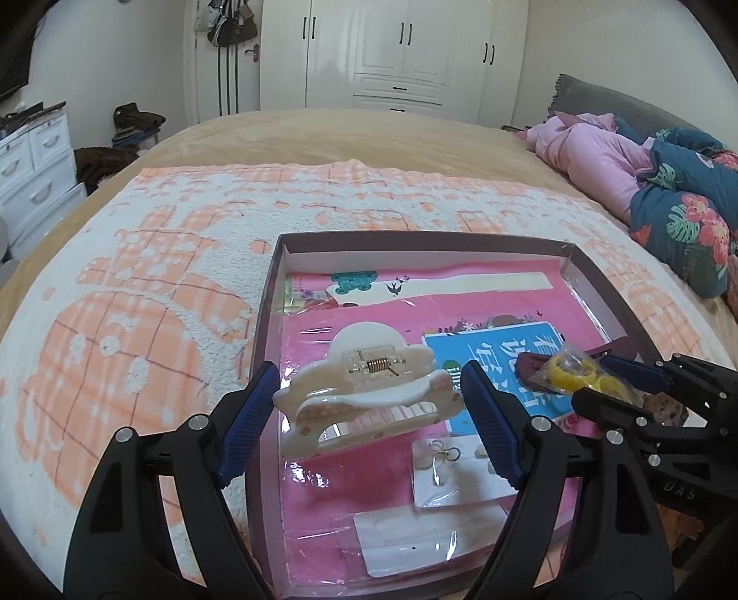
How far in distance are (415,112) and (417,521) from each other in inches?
106.31

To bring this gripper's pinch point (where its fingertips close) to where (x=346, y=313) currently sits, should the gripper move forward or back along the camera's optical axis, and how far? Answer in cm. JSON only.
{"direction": "forward", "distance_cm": 7.3}

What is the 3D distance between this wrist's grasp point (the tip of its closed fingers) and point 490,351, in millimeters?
101

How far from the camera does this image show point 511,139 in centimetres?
122.9

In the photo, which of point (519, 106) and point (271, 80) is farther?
point (519, 106)

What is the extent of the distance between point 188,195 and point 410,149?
488 millimetres

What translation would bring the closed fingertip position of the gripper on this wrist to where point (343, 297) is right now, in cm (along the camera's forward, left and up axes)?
(8.4, 1.8, 3.2)

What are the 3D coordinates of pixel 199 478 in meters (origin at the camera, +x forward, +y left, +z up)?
(0.046, 0.039, -0.043)

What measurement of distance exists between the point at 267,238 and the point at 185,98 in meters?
3.270

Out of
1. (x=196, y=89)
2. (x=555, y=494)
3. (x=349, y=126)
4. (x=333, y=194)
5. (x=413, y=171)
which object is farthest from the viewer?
(x=196, y=89)

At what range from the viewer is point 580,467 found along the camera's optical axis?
0.050m

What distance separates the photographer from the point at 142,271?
0.691 ft

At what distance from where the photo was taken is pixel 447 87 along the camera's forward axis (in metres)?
1.984

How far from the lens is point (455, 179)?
45.2 cm

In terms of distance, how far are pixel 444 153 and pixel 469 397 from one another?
2.201ft

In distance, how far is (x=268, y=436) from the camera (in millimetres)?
119

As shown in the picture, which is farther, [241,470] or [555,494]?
[241,470]

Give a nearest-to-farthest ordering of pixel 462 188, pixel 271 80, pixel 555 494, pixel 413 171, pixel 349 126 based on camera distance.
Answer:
pixel 555 494, pixel 462 188, pixel 413 171, pixel 349 126, pixel 271 80

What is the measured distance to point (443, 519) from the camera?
0.095 meters

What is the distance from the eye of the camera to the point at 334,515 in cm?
10.6

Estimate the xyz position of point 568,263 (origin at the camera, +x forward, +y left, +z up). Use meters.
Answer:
(0.259, -0.224, 0.034)

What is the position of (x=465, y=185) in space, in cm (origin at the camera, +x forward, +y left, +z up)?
(43.3, -16.3, 18.1)

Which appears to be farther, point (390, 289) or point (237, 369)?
point (390, 289)

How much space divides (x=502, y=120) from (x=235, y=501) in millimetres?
3105

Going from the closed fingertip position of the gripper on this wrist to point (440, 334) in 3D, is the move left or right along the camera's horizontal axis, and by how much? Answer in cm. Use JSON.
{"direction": "right", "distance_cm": 5.1}

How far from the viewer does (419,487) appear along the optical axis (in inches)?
4.33

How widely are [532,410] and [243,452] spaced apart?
16.7 cm
